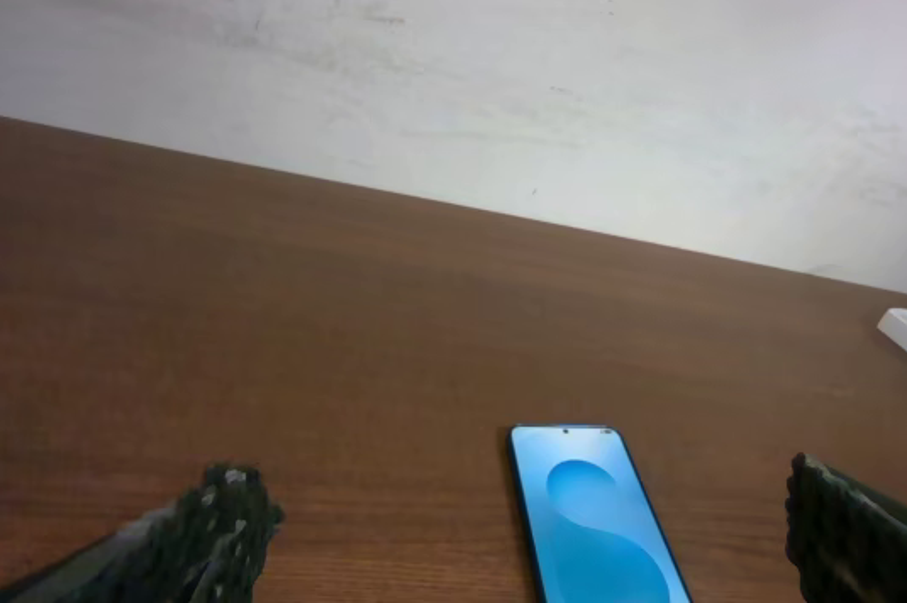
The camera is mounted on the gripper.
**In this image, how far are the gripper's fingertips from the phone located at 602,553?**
0.210 m

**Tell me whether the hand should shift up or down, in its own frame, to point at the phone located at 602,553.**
down

